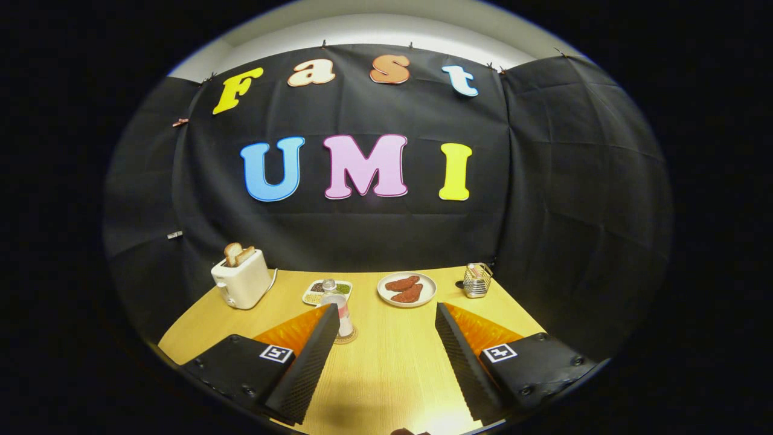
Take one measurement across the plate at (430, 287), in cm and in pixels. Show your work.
True size ≈ 18.9 cm
Opposite edges: (377, 289), (436, 289)
Apparent size = 436 - 377 = 59 px
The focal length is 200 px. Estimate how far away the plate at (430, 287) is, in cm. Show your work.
Depth = focal length · true size / apparent size = 200 · 18.9 / 59 = 64.1 cm
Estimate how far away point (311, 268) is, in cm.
84.4
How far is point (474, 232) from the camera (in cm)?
89.1
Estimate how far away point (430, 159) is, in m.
0.776
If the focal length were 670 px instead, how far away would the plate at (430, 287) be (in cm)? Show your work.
Depth = focal length · true size / apparent size = 670 · 18.9 / 59 = 214.6 cm
